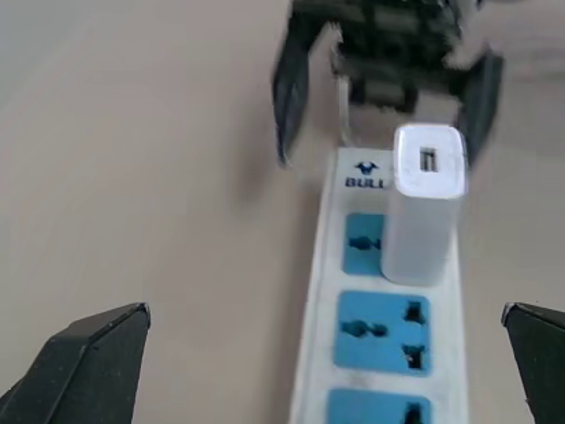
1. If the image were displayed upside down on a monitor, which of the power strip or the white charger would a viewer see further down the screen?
The white charger
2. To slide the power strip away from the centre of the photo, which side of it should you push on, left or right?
Left
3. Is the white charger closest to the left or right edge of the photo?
Right
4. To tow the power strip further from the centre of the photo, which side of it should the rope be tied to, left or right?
Right
